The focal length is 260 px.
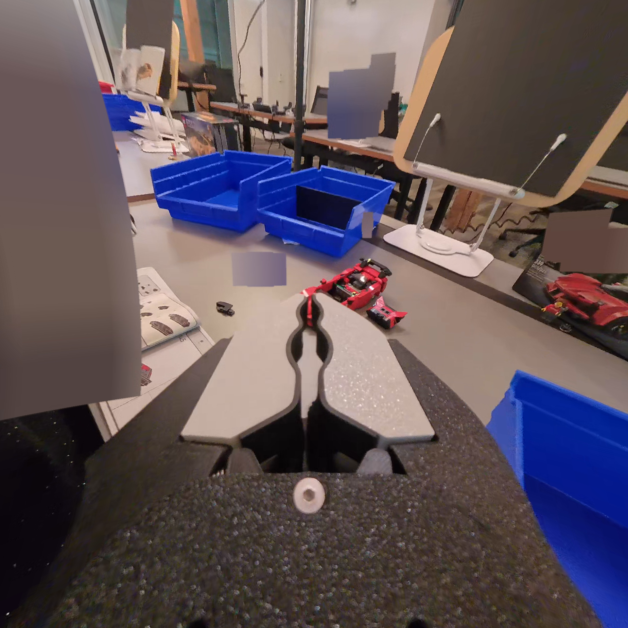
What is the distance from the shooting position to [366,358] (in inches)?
3.44

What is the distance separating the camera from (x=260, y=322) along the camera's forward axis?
0.10 meters

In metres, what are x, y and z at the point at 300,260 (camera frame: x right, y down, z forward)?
(-0.026, -0.106, 0.523)

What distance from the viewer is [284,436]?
0.07 m

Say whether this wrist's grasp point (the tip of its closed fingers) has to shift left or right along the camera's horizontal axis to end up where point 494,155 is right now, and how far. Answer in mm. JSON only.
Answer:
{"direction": "right", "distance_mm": 323}

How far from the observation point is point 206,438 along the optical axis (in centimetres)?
6.4

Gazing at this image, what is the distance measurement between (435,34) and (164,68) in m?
4.75

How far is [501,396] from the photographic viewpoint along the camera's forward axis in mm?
322

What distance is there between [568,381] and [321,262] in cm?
41.4

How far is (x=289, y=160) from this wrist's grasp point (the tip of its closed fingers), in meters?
0.69

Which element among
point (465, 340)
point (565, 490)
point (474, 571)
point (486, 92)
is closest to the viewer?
point (474, 571)

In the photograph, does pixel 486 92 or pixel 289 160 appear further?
pixel 289 160

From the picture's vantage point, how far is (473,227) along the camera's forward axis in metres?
2.77

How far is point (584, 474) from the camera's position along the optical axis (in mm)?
224

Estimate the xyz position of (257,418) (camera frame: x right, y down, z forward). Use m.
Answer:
(-0.014, 0.027, 0.068)

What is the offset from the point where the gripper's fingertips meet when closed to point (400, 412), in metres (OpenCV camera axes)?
(0.025, 0.035, -0.074)

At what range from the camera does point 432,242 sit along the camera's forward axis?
2.087 feet

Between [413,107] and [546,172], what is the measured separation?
283 millimetres

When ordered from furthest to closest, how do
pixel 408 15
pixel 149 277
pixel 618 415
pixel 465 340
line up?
1. pixel 408 15
2. pixel 149 277
3. pixel 465 340
4. pixel 618 415

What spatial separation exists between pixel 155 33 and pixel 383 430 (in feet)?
4.58

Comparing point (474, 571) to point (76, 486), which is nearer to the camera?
point (474, 571)

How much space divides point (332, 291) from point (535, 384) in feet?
0.94

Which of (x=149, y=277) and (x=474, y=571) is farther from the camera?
(x=149, y=277)

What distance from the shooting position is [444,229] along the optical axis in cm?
260.5

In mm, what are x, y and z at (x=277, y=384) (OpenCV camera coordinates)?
(-11, 21, 78)

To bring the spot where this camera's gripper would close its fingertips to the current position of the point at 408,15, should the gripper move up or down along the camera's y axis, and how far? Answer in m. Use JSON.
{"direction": "up", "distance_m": 4.140}

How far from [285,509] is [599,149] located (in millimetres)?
618
